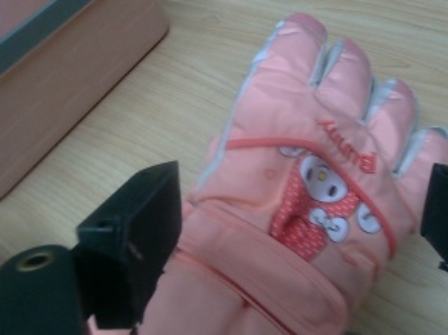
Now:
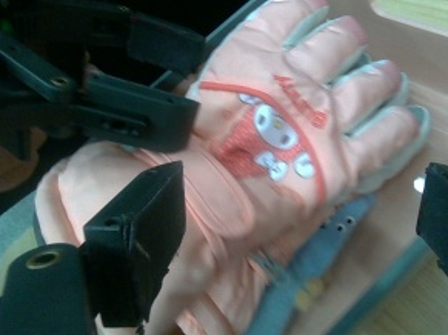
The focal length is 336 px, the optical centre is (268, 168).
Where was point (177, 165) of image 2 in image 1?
on the gripper
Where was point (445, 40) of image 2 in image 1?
out of view
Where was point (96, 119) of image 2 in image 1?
moved
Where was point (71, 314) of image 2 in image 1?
on the gripper
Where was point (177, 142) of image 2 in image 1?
moved
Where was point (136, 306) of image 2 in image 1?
on the gripper
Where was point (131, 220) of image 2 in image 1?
on the gripper
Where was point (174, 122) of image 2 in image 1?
moved
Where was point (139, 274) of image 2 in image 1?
on the gripper
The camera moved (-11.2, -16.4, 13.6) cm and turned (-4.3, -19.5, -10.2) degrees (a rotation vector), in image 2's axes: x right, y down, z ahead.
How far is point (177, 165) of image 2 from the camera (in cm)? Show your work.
In image 1: it moves with the camera, so can't triangulate
Estimated depth ~ 9.3 cm
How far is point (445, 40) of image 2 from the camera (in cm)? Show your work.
In image 1: out of view, so can't triangulate
Estimated depth ~ 20.7 cm
